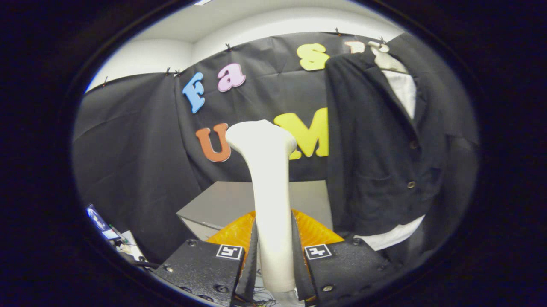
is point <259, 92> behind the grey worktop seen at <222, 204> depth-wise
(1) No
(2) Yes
(2)
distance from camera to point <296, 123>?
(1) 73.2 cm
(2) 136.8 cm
(1)
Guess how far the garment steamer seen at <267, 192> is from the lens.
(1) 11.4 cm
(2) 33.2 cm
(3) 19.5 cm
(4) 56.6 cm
(1)
